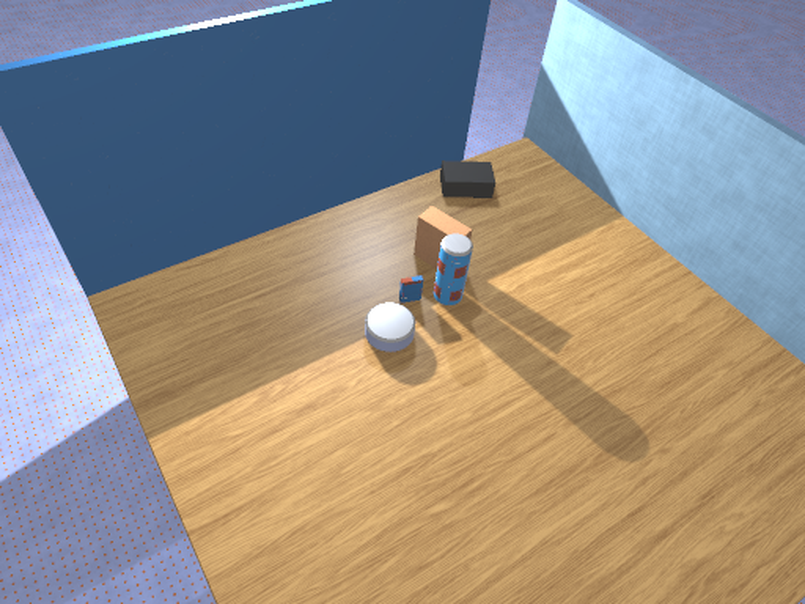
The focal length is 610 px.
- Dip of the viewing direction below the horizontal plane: 50°
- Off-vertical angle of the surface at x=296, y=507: 90°
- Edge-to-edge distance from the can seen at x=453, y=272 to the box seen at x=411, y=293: 1 inch
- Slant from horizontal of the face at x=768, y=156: 90°
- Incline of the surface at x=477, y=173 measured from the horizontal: 1°
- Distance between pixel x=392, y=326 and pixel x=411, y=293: 4 inches
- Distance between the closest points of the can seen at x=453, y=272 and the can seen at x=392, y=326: 3 inches
